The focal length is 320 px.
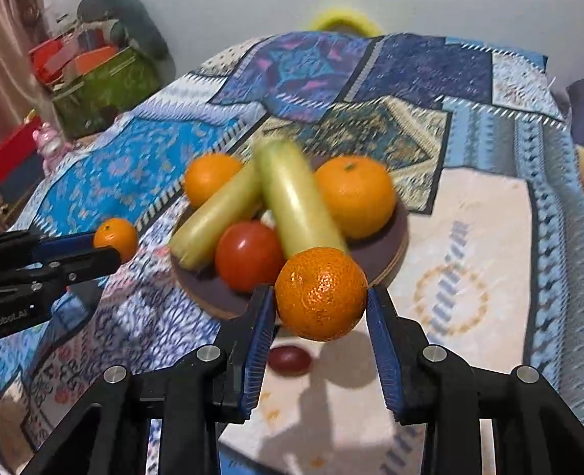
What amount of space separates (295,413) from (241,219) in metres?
0.14

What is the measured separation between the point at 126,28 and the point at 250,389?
167.6cm

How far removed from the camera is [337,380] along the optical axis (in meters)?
0.18

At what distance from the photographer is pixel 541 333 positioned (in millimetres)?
157

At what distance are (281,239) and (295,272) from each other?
83 millimetres

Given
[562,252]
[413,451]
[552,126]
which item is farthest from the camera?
[552,126]

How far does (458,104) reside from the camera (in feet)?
1.11

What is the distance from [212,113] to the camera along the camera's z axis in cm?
42.7

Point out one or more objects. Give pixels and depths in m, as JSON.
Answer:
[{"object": "small dark-red fruit", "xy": [290, 360], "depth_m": 0.177}]

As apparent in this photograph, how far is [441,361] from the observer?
6.9cm

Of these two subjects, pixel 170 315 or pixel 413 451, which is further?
pixel 170 315

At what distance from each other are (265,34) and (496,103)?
116.6 centimetres

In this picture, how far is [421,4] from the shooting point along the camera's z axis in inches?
34.47

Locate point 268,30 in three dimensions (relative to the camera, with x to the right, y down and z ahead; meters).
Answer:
(-0.118, -0.884, 1.150)

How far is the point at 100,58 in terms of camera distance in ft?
3.61

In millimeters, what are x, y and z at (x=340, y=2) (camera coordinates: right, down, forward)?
(170, -911, 975)

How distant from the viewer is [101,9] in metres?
1.02
